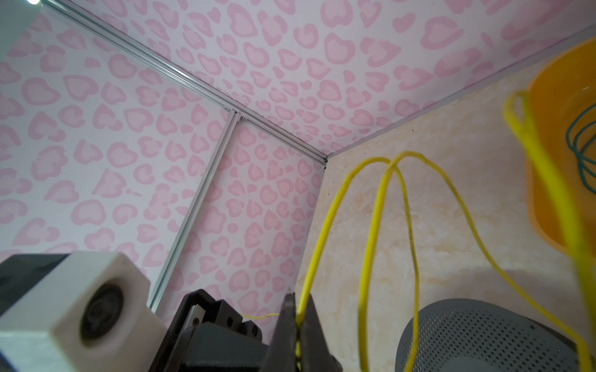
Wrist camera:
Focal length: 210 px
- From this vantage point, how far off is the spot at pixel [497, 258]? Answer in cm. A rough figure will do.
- 29 cm
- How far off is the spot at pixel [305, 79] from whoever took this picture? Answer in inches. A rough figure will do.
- 23 in
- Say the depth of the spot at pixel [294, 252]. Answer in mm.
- 820 mm
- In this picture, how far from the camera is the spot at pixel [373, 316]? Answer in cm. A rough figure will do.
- 42 cm
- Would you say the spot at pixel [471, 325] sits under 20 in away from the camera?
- Yes
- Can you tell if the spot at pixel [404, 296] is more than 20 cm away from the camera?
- Yes
